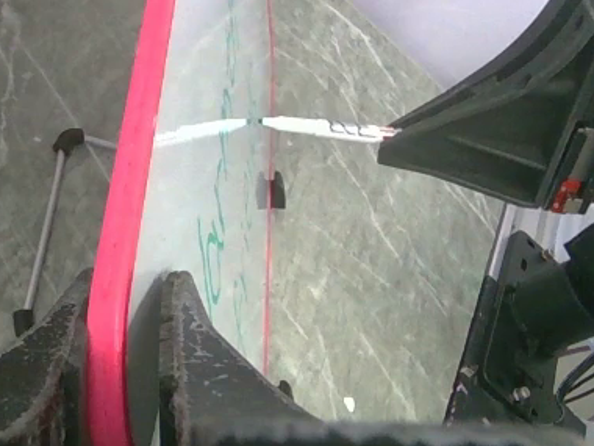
Q: If you measured straight from the spot at pixel (446, 13) to the spot at pixel (458, 108) with a ruler, what would you get? Reply in plain English.
A: About 48.4 cm.
Q: If you measured straight from the spot at pixel (53, 407) to the spot at pixel (10, 180) with a ruler, what would you get? Reply in plain English.
A: About 34.7 cm.
Q: If you measured straight from the spot at pixel (474, 96) to the spot at pixel (113, 201) with a ruler, what would you get? Reply in plain English.
A: About 26.3 cm.
Q: Estimate the camera's range to the spot at pixel (53, 407). Reply in plain English.
A: Approximately 7.2 cm.
Q: Verify: the spot at pixel (458, 108) has smaller depth from the camera than the spot at pixel (446, 13). Write 1 for yes and 0 for no.
A: 1
